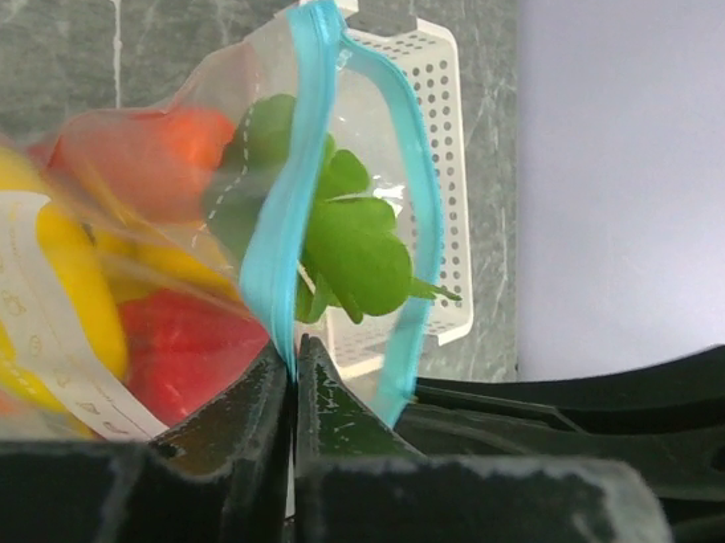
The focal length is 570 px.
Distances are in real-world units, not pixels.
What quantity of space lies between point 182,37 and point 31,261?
0.960 ft

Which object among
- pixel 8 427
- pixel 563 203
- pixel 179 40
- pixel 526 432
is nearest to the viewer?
pixel 526 432

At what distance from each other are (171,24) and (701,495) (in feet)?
1.407

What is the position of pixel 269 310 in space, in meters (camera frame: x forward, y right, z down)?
(0.130, -0.021, 0.009)

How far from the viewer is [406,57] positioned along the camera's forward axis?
58.3 centimetres

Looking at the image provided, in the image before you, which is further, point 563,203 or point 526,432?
point 563,203

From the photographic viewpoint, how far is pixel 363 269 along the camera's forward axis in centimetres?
16.5

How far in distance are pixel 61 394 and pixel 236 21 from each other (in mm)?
367

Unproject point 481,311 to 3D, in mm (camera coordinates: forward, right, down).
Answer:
(769, 156, 54)

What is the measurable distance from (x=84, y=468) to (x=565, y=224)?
87.8cm

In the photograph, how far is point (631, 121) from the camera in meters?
0.790

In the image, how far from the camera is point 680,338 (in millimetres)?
756

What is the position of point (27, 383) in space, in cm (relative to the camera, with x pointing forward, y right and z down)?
(19.5, -12.0, 4.0)

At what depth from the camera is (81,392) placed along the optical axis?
19.6cm

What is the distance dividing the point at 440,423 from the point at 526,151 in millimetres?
755

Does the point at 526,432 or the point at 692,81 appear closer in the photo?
the point at 526,432

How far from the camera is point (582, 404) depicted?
7.78 inches

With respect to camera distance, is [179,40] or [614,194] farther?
[614,194]

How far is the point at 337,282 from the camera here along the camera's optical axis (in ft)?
0.535

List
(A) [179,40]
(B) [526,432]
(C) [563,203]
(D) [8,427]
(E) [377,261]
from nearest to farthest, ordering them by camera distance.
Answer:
(E) [377,261] < (B) [526,432] < (D) [8,427] < (A) [179,40] < (C) [563,203]

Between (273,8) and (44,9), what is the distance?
0.202 m

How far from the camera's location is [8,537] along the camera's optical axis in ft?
0.097

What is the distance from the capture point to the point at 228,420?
0.285 feet
